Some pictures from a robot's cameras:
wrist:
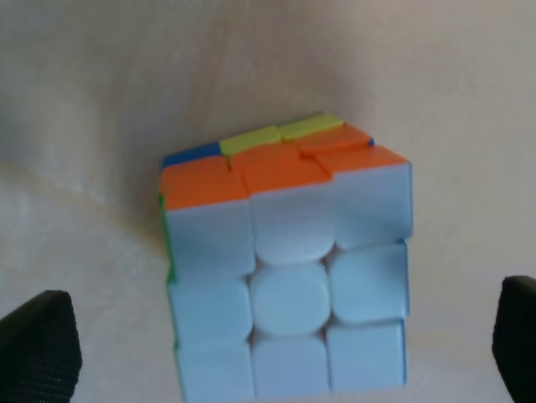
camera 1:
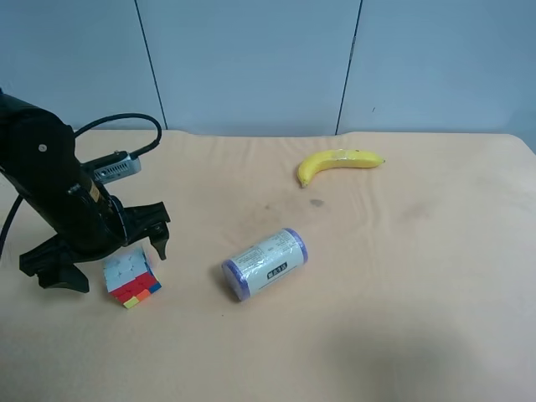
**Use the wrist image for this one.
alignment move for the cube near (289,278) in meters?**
right: 0.000 meters and up: 0.015 meters

